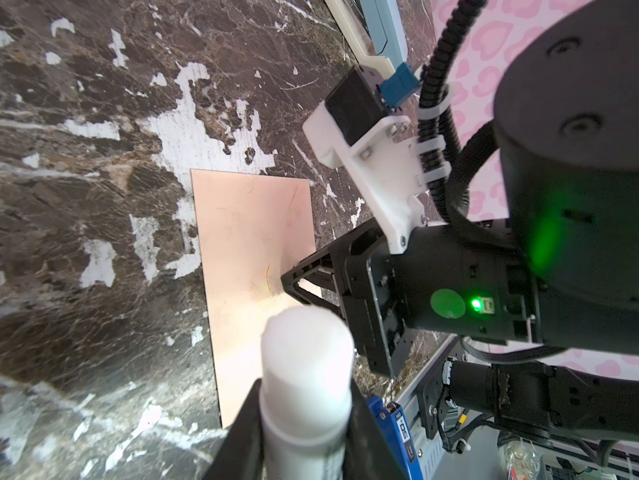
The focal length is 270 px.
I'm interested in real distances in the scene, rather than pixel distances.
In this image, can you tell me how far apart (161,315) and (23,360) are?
0.057 metres

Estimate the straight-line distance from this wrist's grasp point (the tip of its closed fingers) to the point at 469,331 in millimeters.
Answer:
89

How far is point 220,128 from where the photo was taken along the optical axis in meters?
0.194

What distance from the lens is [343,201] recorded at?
29.9 centimetres

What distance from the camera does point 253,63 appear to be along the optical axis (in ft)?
0.733

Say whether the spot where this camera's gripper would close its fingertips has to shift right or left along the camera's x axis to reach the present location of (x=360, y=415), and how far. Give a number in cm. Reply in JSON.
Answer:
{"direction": "right", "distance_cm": 1.8}

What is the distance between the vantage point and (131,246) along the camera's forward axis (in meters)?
0.144

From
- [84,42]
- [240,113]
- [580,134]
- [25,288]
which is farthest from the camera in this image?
[240,113]

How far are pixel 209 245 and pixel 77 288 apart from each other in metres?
0.071

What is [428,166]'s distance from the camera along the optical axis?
12.3 cm

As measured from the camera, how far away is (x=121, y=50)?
0.150m

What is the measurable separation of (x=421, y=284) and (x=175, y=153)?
0.539 ft

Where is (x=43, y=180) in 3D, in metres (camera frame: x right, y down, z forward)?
(-0.132, -0.027, 0.120)

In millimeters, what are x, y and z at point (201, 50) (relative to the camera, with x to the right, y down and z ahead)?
(-85, -128, 189)

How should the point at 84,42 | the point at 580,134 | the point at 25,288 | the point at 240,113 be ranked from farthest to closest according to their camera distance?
the point at 240,113
the point at 84,42
the point at 25,288
the point at 580,134

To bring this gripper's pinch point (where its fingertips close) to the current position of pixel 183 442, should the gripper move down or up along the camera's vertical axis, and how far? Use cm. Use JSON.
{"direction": "down", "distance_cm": 6.1}

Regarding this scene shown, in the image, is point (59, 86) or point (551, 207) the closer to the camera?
point (551, 207)

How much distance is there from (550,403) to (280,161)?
0.390 metres

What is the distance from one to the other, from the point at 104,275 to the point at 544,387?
452 mm

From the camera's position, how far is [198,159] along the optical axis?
17.9cm

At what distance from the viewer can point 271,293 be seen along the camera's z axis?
0.689 ft

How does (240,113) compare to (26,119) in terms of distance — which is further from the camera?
(240,113)

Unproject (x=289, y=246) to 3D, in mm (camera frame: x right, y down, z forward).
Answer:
(-27, 5, 230)

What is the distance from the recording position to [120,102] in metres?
0.147

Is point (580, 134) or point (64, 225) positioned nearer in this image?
point (580, 134)

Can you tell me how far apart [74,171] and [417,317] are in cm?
19.1

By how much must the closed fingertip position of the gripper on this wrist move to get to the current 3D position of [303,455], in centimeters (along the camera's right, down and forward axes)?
(0.3, -0.1, -2.8)
